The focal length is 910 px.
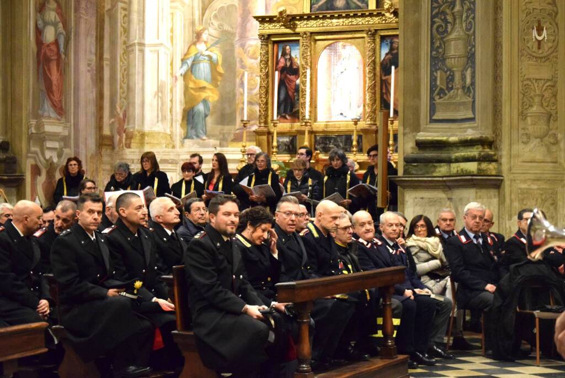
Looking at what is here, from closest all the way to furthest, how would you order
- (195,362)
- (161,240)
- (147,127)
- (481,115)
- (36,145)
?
(195,362), (161,240), (481,115), (36,145), (147,127)

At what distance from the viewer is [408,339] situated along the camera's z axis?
323 inches

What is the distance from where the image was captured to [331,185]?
11.5 meters

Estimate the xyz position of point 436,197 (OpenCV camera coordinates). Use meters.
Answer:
(1.81, 0.09, 10.63)

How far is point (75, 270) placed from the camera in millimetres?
6516

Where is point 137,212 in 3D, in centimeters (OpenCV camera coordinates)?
(-113, 18, 711)

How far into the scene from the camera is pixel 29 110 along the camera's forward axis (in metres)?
13.8

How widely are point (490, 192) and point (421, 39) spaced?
204 centimetres

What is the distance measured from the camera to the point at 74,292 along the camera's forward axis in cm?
646

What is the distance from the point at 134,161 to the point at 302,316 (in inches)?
428

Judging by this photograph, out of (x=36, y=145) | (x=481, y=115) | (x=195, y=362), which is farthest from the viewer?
(x=36, y=145)

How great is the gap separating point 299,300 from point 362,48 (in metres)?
10.3

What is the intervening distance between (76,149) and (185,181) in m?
4.57

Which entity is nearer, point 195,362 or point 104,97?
point 195,362

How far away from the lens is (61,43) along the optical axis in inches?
581

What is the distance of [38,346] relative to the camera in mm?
5121

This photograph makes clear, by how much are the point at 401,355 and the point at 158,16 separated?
1065 centimetres

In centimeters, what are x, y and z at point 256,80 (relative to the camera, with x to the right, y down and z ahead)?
(-49, -200, 1688)

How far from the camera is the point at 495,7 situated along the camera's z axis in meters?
10.5

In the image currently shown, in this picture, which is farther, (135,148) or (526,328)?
(135,148)

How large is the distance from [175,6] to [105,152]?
3028mm

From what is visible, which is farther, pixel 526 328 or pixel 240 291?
pixel 526 328

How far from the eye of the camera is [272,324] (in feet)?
20.8
